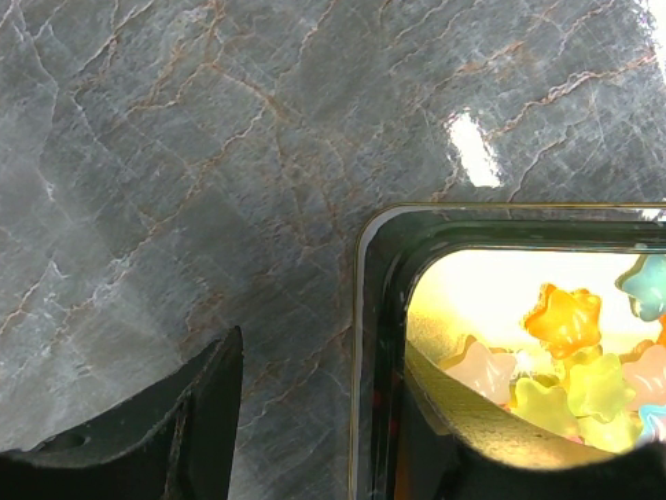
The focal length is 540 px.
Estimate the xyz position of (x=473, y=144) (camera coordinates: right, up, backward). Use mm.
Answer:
(39, 29, -152)

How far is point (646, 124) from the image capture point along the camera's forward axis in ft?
0.51

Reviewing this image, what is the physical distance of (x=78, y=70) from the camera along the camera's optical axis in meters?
0.14

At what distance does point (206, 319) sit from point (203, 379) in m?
0.05

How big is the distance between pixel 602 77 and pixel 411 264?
7.4cm

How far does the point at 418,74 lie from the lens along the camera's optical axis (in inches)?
5.77

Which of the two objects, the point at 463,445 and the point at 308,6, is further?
the point at 308,6

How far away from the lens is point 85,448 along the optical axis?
0.07 m

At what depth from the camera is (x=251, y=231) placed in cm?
15.0

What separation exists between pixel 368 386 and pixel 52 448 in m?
0.10

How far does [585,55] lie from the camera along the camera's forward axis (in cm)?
15.0

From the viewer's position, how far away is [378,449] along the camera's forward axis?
15.2 centimetres

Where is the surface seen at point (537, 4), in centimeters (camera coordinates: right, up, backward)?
(5.4, 6.5, -14.6)

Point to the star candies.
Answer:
(595,353)

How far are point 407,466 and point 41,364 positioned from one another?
110 mm

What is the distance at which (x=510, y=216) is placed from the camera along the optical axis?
0.16 metres

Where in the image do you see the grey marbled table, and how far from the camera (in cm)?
[114, 147], 14.2 cm

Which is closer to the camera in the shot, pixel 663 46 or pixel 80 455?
pixel 80 455
